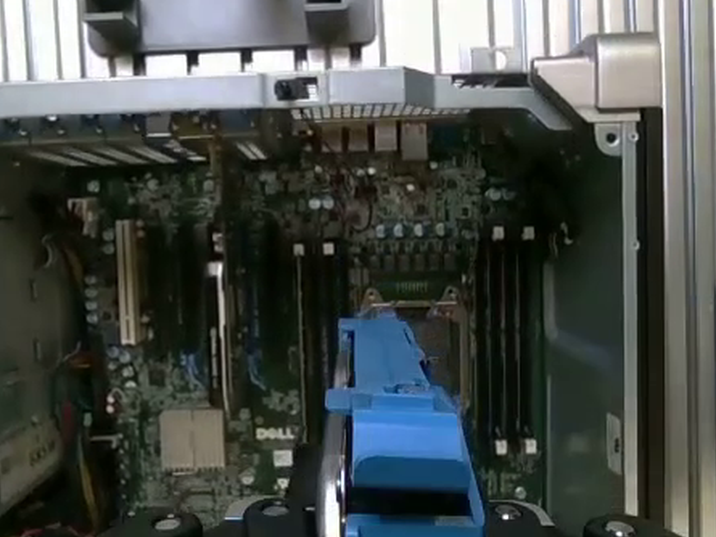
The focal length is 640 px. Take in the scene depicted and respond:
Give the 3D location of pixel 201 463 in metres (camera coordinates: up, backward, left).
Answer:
(-0.139, -0.445, 0.111)

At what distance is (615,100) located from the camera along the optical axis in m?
0.299

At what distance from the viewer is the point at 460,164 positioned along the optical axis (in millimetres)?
449

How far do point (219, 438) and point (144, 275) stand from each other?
0.126 meters

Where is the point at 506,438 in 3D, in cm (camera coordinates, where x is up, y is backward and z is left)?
(-12.0, -45.4, -10.4)

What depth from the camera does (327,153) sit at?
439 millimetres

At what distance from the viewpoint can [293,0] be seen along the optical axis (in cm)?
44.9

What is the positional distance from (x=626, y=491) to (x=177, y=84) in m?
0.291

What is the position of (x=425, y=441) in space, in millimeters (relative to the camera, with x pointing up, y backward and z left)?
(-30, -109, -11)

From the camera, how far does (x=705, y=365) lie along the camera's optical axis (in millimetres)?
487

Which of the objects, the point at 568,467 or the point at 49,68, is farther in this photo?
the point at 49,68

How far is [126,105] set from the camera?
287 millimetres

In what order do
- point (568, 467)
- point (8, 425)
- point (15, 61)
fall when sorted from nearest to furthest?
1. point (8, 425)
2. point (568, 467)
3. point (15, 61)

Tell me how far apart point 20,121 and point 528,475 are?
0.399 metres

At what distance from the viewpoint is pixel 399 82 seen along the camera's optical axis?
293 millimetres

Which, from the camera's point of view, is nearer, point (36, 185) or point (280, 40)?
point (36, 185)

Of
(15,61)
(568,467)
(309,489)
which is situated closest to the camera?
(309,489)

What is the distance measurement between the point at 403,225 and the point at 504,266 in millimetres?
76

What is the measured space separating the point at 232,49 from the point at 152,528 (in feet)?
1.331

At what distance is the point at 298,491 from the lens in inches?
4.61

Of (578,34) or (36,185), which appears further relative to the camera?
(578,34)

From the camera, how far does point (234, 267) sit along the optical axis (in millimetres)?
403
